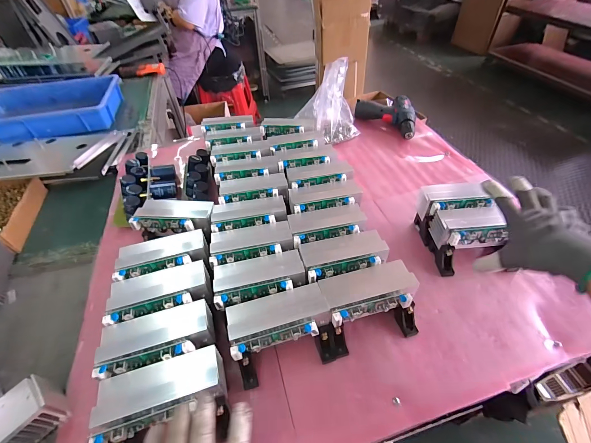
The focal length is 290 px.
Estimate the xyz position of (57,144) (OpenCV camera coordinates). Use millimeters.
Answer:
(-638, -206, 776)

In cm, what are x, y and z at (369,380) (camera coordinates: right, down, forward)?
(9.8, 21.1, 38.4)

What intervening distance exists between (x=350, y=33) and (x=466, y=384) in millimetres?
1997

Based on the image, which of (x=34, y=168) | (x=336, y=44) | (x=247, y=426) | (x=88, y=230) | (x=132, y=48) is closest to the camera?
(x=247, y=426)

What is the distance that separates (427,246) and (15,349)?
2.256 feet

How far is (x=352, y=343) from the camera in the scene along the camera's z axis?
0.42m

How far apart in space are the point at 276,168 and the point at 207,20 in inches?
61.73

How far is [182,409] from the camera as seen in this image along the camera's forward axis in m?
0.25

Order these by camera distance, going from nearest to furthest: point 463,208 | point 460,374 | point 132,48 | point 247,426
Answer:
point 247,426 < point 460,374 < point 463,208 < point 132,48

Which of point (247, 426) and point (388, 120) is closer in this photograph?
point (247, 426)

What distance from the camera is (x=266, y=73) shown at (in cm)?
264.8

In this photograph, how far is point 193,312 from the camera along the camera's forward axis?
443 mm

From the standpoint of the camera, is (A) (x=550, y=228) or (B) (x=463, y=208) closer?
(A) (x=550, y=228)

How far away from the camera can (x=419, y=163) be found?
0.72 meters

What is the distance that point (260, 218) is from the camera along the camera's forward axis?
0.49 metres

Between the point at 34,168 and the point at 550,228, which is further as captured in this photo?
the point at 34,168

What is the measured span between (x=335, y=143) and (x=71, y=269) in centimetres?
65.1

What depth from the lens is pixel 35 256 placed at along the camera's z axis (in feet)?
1.82

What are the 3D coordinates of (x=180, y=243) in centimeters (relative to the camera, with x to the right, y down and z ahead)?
(-18.5, 3.5, 46.3)

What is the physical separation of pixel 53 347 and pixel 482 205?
72.6cm

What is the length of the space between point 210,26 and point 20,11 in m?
0.91

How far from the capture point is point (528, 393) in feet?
1.92

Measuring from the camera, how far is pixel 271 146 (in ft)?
2.10
